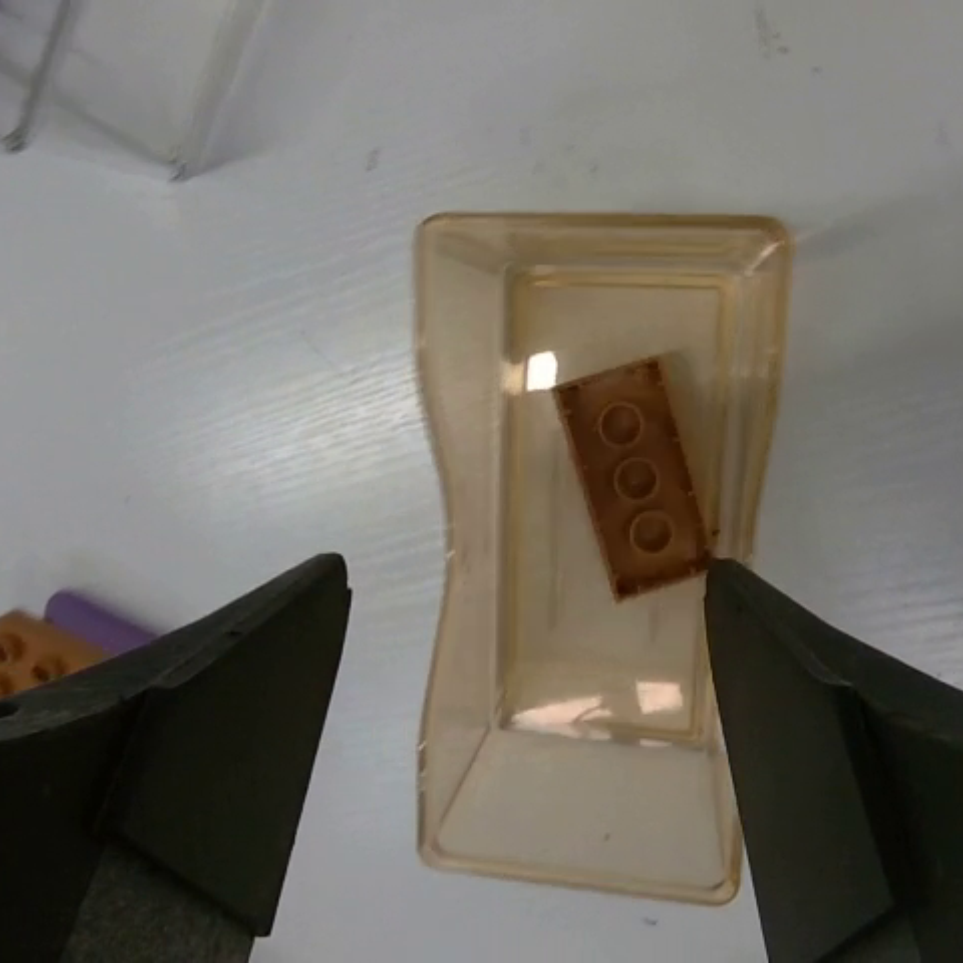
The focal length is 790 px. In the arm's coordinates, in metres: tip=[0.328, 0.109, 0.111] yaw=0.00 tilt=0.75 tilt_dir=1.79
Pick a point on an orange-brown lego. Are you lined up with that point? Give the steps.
Orange-brown lego: at (636, 478)
Spot straight below the gripper: (590, 500)
Offset right in the picture ≈ 0.013 m
Offset up in the picture ≈ 0.007 m
Picture right, in the arm's axes = (cos(yaw), sin(yaw)) = (cos(0.00), sin(0.00)) = (1.000, 0.000)
Picture up, in the arm's axes = (-sin(yaw), cos(yaw)) = (0.000, 1.000)
Move = offset right × picture right + offset up × picture up = 0.013 × (1.000, 0.000) + 0.007 × (0.000, 1.000) = (0.013, 0.007) m
New position = tip + move = (0.328, 0.109) + (0.013, 0.007) = (0.341, 0.116) m
Length of the move = √(0.013² + 0.007²) = 0.015 m
Lined up (within 0.02 m)? 0.015 < 0.02, so yes
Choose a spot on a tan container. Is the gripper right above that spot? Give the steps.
Tan container: at (576, 803)
Spot straight below the gripper: (590, 500)
Offset right in the picture ≈ 0.000 m
Offset up in the picture ≈ -0.082 m
Picture right, in the arm's axes = (cos(yaw), sin(yaw)) = (cos(0.00), sin(0.00)) = (1.000, 0.000)
Picture up, in the arm's axes = (-sin(yaw), cos(yaw)) = (0.000, 1.000)
Move = offset right × picture right + offset up × picture up = 0.000 × (1.000, 0.000) + (-0.082) × (0.000, 1.000) = (0.000, -0.082) m
New position = tip + move = (0.328, 0.109) + (0.000, -0.082) = (0.328, 0.027) m
Length of the move = √(0.000² + (-0.082)²) = 0.082 m
Lined up (within 0.02 m)? 0.082 ≥ 0.02, so no
